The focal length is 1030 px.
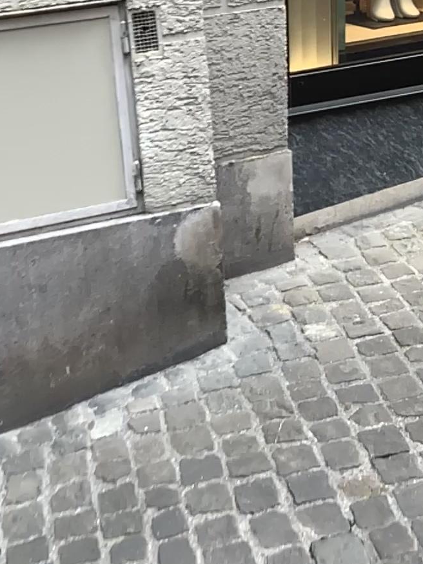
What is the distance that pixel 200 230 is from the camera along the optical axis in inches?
106

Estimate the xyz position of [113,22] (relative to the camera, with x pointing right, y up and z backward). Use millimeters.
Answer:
(-234, 627, -2439)

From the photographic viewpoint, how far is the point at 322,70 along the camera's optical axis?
3.24m

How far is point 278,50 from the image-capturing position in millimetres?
2986

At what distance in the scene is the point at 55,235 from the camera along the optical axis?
254cm

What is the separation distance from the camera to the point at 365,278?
10.1 feet

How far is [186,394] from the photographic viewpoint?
2665 mm

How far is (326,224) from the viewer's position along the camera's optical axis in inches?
130

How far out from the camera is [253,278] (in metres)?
3.11

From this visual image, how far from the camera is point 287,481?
230 centimetres
